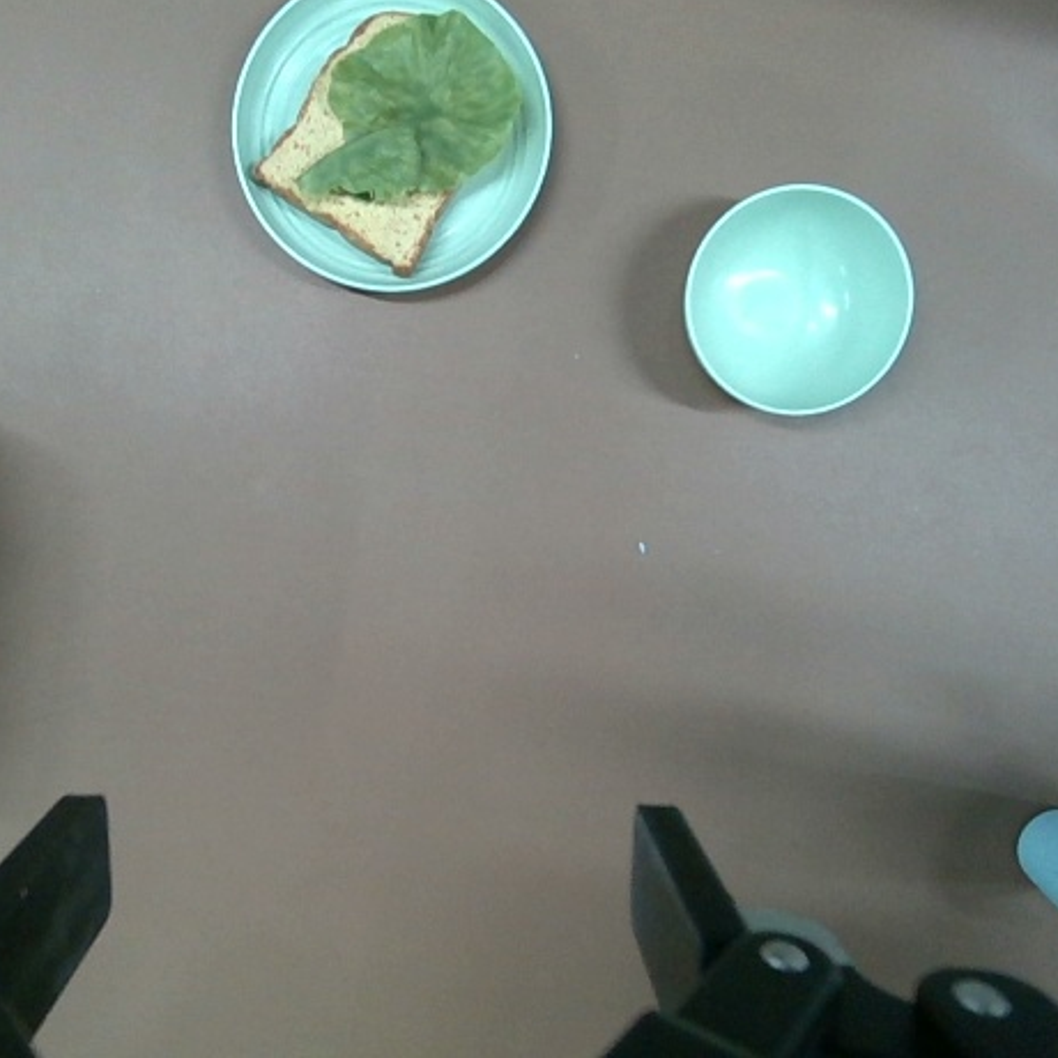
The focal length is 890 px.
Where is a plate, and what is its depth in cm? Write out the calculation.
Position in the image: (320, 17)
Opposite edges: (233, 127), (550, 127)
Size in the image = 550 - 233 = 317 px
Real size ≈ 19.9 cm
Depth = focal length × real size / size in the image = 890 × 19.9 / 317 = 55.9 cm
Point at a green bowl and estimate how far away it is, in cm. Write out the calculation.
Position in the image: (801, 274)
Opposite edges: (799, 185), (799, 415)
Size in the image = 415 - 185 = 230 px
Real size ≈ 13.8 cm
Depth = focal length × real size / size in the image = 890 × 13.8 / 230 = 53.4 cm
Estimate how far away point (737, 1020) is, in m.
0.091
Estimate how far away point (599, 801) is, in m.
0.611
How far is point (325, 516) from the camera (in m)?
0.599
